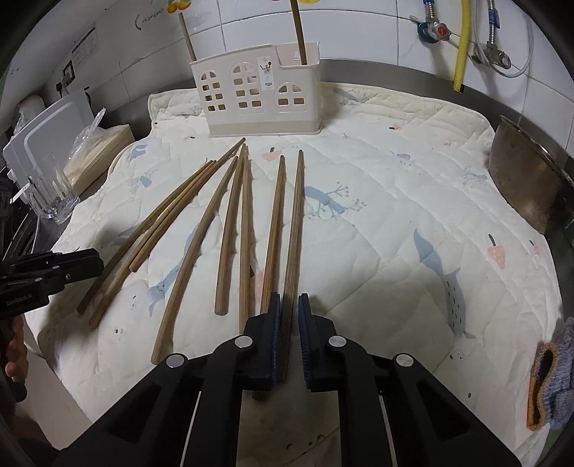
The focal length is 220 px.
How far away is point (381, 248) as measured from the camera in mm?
152

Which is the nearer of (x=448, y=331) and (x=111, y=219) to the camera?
(x=448, y=331)

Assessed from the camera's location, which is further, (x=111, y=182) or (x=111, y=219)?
(x=111, y=182)

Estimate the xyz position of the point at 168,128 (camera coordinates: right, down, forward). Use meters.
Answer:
(-0.260, -0.255, 0.387)

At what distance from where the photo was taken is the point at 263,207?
194 millimetres

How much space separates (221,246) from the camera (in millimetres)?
163

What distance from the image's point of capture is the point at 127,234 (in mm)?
196

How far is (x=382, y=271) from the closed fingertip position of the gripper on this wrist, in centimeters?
6.7

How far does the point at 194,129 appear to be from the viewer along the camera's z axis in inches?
14.50

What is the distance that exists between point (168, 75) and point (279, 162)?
1.382ft

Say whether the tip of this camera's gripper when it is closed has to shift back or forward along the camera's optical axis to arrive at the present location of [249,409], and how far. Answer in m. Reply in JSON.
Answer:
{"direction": "back", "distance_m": 0.038}

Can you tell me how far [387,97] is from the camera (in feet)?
0.97

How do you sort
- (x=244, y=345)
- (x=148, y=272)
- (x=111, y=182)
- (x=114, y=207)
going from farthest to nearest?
1. (x=111, y=182)
2. (x=114, y=207)
3. (x=148, y=272)
4. (x=244, y=345)

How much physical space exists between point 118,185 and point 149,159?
0.07 metres

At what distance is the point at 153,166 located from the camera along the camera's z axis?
29.5 cm

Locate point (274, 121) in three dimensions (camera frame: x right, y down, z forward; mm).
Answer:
(-17, -179, 287)

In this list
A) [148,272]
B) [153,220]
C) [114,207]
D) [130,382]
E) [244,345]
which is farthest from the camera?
[114,207]

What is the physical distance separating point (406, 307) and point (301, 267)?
0.07m

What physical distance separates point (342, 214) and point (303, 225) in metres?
0.03

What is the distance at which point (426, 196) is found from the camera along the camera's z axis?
186mm

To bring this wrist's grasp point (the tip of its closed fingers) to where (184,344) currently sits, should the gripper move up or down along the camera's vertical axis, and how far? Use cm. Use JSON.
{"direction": "down", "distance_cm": 2.6}

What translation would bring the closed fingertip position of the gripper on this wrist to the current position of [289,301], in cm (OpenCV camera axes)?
(0.1, -0.2, 0.2)

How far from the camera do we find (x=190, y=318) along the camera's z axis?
5.08 inches

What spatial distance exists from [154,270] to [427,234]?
22.8 centimetres

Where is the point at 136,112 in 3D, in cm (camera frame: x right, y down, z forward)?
(-39.8, -35.0, 40.7)

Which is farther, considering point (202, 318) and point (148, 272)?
point (148, 272)

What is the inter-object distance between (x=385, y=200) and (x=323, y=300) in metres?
0.11
